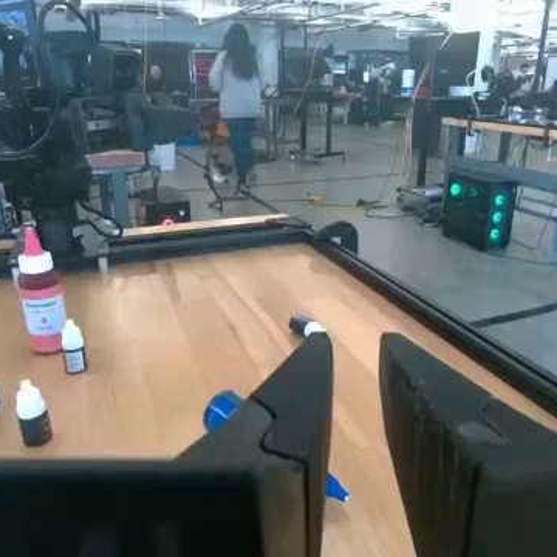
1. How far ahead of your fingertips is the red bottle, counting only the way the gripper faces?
Along the gripper's pointing direction, the red bottle lies ahead of the fingertips by 33.0 cm.
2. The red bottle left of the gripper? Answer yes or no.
yes
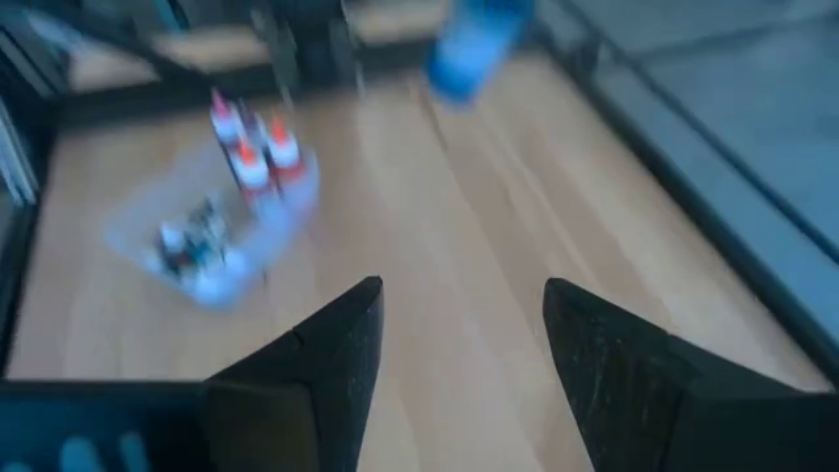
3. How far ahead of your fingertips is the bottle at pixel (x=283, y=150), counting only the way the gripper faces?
Along the gripper's pointing direction, the bottle at pixel (x=283, y=150) lies ahead of the fingertips by 32.5 cm.
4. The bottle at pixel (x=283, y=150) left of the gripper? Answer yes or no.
yes
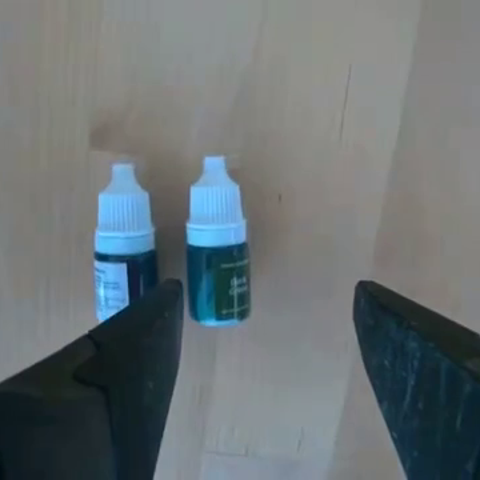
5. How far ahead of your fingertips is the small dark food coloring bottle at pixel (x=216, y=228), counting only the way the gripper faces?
Along the gripper's pointing direction, the small dark food coloring bottle at pixel (x=216, y=228) lies ahead of the fingertips by 2.1 cm.
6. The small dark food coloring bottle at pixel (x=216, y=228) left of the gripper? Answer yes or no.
yes
